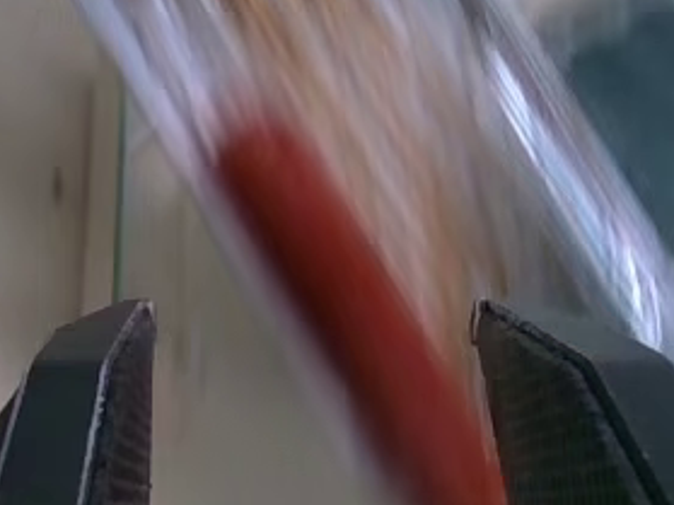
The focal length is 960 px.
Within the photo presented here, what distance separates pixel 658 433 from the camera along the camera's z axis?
73 mm

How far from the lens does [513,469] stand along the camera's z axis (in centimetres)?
9.6

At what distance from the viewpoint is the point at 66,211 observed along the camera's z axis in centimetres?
25.5

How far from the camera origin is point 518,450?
93 millimetres

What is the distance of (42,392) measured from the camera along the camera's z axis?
0.243 feet

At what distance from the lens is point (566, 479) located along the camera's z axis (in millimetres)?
80
